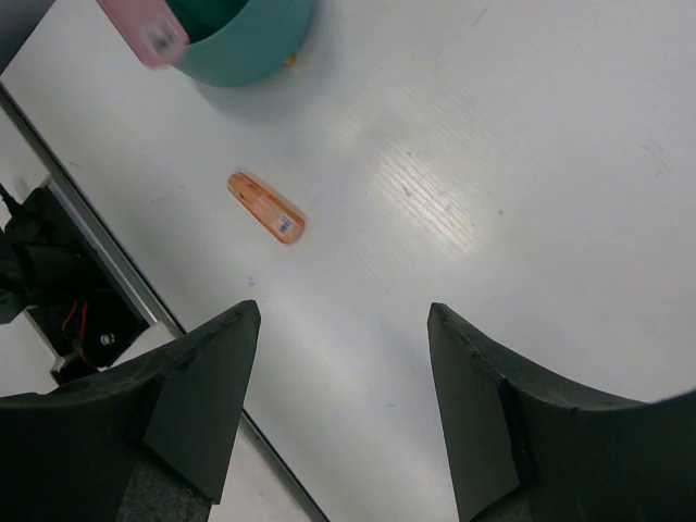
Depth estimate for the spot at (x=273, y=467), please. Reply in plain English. Estimated at 0.375 metres.
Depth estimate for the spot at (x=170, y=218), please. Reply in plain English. Estimated at 0.416 metres.
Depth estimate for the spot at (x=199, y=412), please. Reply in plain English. Estimated at 0.096 metres.
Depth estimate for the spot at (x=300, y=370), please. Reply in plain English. Estimated at 0.374 metres.
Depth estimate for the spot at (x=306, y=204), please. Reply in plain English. Estimated at 0.378 metres.
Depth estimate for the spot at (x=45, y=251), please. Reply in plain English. Estimated at 0.389 metres.
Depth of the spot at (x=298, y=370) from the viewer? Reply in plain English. About 0.375 metres from the camera.
